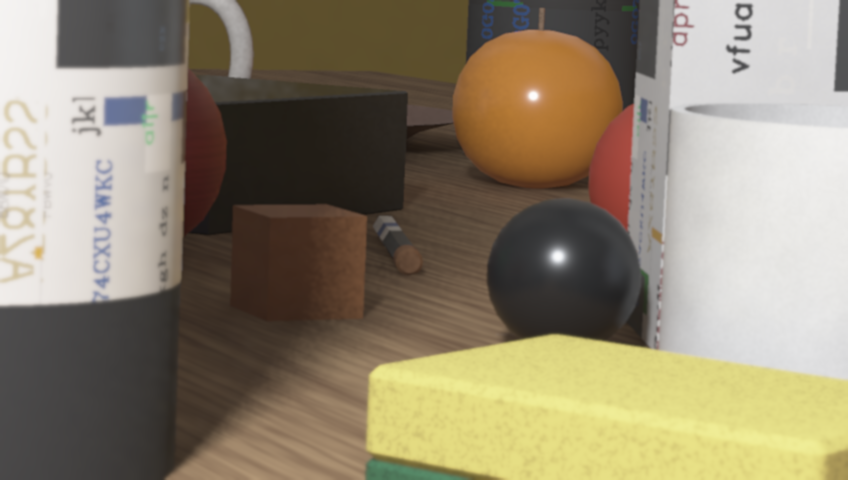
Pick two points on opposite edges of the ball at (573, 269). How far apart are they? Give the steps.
Real span ≈ 4.2 cm
Edge pixels: (487, 267), (640, 271)
Span in pixels = √((640 − 487)² + (271 − 267)²) = 153 px
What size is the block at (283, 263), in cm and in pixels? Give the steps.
Real span ≈ 4.2 cm
Edge pixels: (231, 263), (364, 263)
Span in pixels = 364 − 231 = 133 px
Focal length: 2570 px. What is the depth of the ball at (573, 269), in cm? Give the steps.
Depth = focal length × real span / span in pixels = 2570 × 4.2 / 153 = 70.5 cm
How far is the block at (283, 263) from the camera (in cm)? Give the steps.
Depth = focal length × real span / span in pixels = 2570 × 4.2 / 133 = 81.2 cm
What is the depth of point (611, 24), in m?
1.267
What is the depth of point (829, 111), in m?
0.642
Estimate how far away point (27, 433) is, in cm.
49.8
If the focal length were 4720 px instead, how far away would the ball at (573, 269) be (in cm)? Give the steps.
Depth = focal length × real span / span in pixels = 4720 × 4.2 / 153 = 129.6 cm
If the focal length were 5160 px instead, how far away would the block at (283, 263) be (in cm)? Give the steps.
Depth = focal length × real span / span in pixels = 5160 × 4.2 / 133 = 162.9 cm
